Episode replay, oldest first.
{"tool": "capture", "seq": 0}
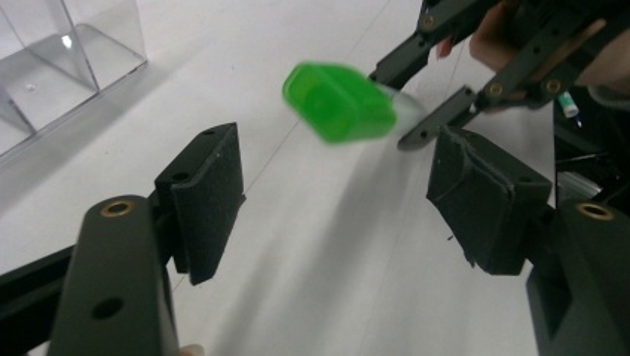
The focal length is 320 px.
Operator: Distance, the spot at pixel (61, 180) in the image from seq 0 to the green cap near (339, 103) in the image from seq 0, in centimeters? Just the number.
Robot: 15.1
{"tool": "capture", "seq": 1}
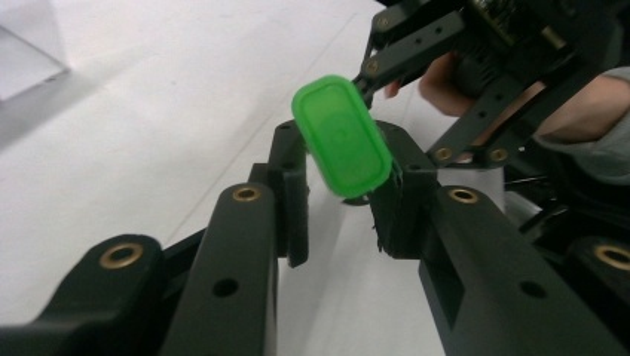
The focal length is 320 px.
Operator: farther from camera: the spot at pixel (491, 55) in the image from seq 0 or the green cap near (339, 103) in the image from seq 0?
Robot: spot at pixel (491, 55) in the image from seq 0
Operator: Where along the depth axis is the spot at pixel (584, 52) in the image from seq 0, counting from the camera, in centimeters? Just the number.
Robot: 13.3
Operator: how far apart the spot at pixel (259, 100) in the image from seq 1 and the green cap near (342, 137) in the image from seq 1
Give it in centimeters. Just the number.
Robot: 16.3
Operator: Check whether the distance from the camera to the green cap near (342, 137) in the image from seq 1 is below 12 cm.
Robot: yes
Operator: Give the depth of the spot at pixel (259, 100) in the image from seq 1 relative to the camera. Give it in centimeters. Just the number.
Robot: 23.4
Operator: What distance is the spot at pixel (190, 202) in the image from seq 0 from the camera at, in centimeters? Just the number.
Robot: 7.5
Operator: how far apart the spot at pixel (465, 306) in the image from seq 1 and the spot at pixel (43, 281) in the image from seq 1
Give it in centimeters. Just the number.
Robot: 15.7
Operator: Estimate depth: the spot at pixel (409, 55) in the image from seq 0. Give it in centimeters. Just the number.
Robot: 15.7
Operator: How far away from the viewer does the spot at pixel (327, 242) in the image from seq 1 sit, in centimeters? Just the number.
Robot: 18.9
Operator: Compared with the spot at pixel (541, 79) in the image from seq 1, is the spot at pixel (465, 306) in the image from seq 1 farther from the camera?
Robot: no
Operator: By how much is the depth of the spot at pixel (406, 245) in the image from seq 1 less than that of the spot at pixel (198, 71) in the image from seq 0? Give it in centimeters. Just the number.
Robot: 13.5
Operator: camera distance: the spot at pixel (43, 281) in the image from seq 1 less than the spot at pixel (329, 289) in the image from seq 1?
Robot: yes
